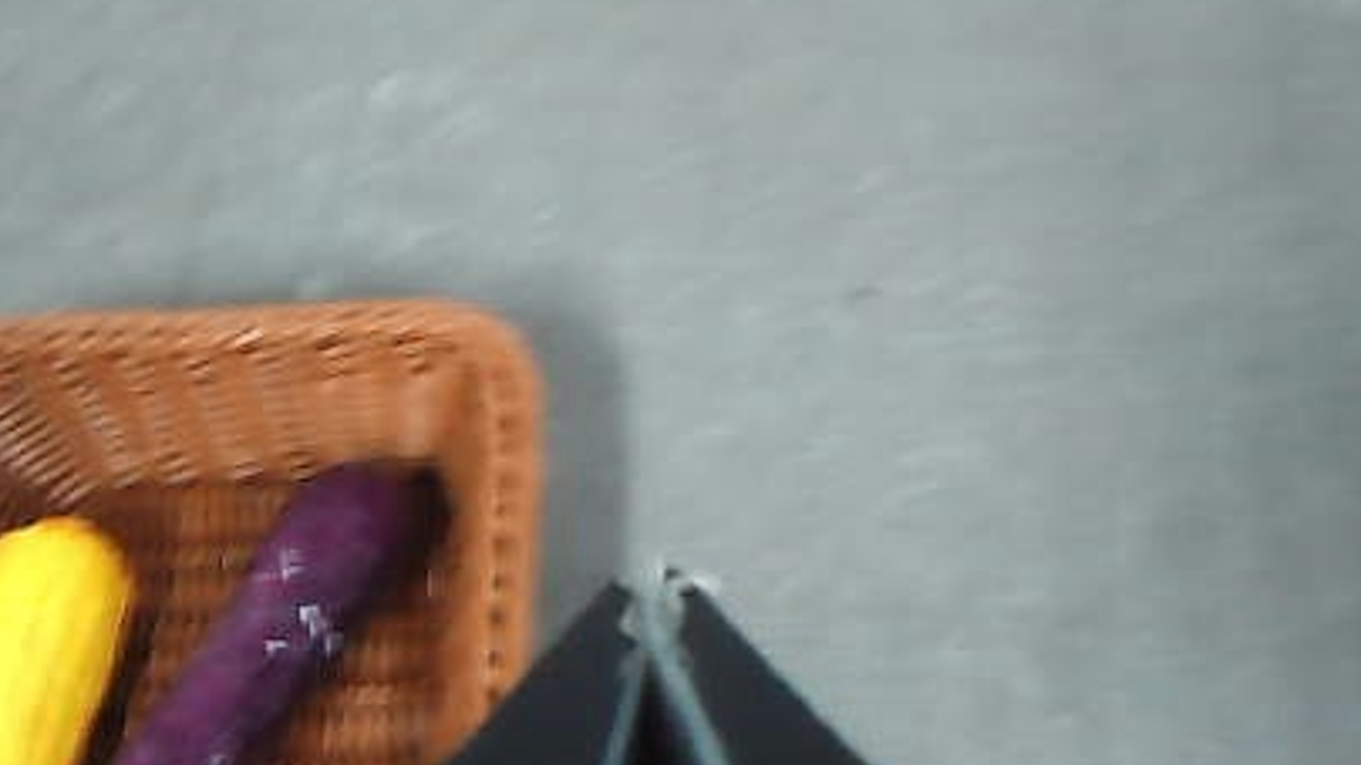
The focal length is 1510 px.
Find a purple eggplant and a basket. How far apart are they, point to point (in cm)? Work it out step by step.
Purple eggplant: pixel (254, 675), depth ~ 39.8 cm
Basket: pixel (490, 446), depth ~ 42.9 cm
Difference across the image ~ 8.2 cm
Depth difference = 42.9 - 39.8 = 3.1 cm
Total distance = sqrt(difference across the image**2 + depth difference**2) = sqrt(8.2**2 + 3.1**2) = 8.8 cm
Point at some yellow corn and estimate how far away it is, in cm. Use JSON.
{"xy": [11, 706], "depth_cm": 39.9}
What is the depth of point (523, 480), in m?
0.422
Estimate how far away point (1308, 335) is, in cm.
49.6
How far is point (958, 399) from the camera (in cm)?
49.1
